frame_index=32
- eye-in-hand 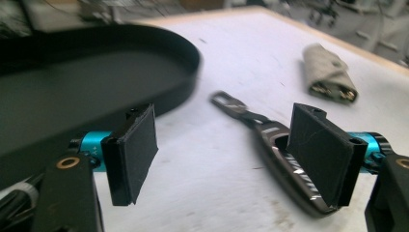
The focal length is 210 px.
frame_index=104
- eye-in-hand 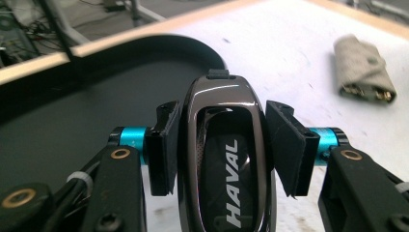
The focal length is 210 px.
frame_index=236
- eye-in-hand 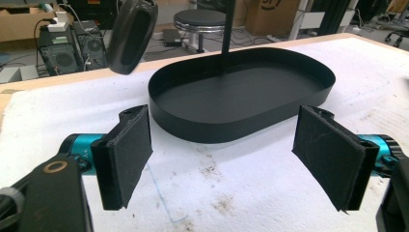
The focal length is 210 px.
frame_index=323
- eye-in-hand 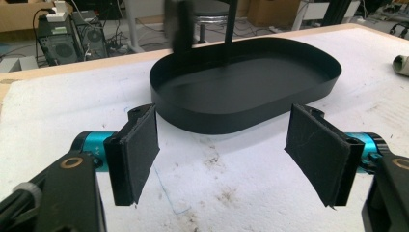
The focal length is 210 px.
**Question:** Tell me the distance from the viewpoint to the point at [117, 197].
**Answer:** 7.7 centimeters

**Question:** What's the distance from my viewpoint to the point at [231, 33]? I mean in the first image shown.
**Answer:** 39.5 centimeters

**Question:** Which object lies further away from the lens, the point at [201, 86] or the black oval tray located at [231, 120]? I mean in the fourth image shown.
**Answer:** the point at [201, 86]

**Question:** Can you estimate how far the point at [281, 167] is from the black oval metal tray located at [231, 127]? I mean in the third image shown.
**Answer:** 6.5 centimeters

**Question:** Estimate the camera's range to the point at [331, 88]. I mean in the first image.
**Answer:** 26.8 centimeters

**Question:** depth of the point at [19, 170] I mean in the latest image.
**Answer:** 18.3 centimeters

